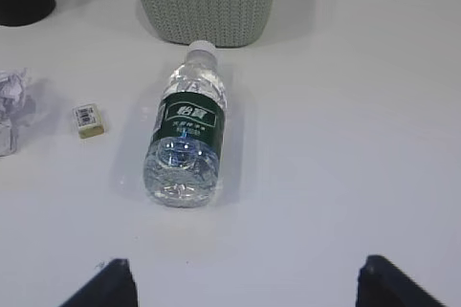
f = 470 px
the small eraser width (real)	2cm.
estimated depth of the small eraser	44cm.
